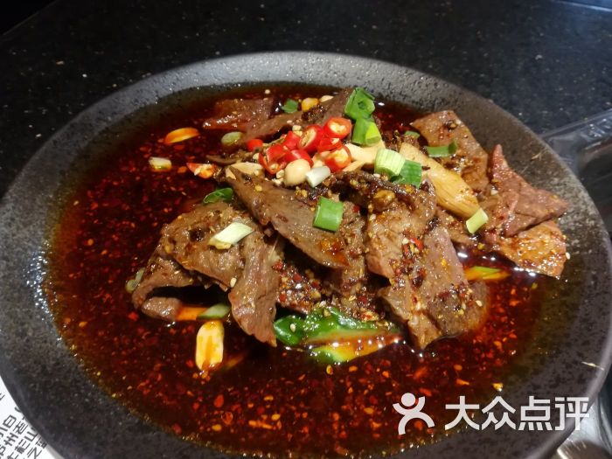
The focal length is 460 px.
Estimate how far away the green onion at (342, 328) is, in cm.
18.4
